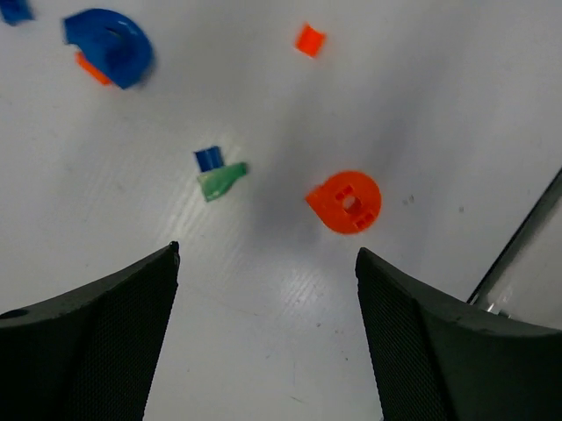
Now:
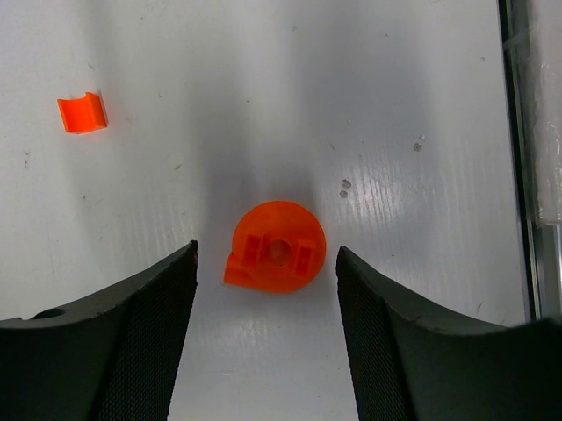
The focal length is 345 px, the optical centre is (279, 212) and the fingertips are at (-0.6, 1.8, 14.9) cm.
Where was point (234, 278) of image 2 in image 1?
[312, 201]
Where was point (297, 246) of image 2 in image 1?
[365, 209]
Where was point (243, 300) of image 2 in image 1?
[309, 222]
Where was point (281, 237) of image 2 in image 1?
[360, 198]
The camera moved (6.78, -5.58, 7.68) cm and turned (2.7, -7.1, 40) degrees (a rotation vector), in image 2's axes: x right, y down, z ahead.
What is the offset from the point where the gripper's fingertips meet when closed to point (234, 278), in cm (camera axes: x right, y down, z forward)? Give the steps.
In image 1: (312, 201)
Lens distortion: small
Corrected for the turn = (312, 201) rotated by (-2.7, 7.1, -40) degrees = (343, 183)
Disparity in x = 343 - 234 = 109 px
Pixels from centre = 343 - 279 = 64 px
Depth = (focal length * move right - pixels from centre * move ahead) / disparity = (345 * 6.78 - 64 * 7.68) / 109 = (2339.1 - 491.52) / 109 = 1847.58 / 109 = 17.0 cm
Right of the camera = (x - centre x) * depth / focal length = (234 - 279) * 17.0 / 345 = -2.2 cm
Down from the camera = (y - centre y) * depth / focal length = (278 - 212) * 17.0 / 345 = 3.3 cm
Offset = (right, down, depth) - fingertips = (-2.2, 3.3, 17.0) - (-0.6, 1.8, 14.9) = (-1.6, 1.5, 2.1) cm
Between the fingers? no
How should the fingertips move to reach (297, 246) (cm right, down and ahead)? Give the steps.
In image 1: (365, 209)
Lens distortion: small
Corrected for the turn = (365, 209) rotated by (-2.7, 7.1, -40) degrees = (391, 153)
Disparity in x = 391 - 297 = 94 px
Pixels from centre = 391 - 279 = 112 px
Depth = (focal length * move right - pixels from centre * move ahead) / disparity = (345 * 6.78 - 112 * 7.68) / 94 = (2339.1 - 860.16) / 94 = 1478.94 / 94 = 15.7 cm
Right of the camera = (x - centre x) * depth / focal length = (297 - 279) * 15.7 / 345 = 0.8 cm
Down from the camera = (y - centre y) * depth / focal length = (246 - 212) * 15.7 / 345 = 1.5 cm
Offset = (right, down, depth) - fingertips = (0.8, 1.5, 15.7) - (-0.6, 1.8, 14.9) = (1.4, -0.3, 0.8) cm
Between the fingers? maybe
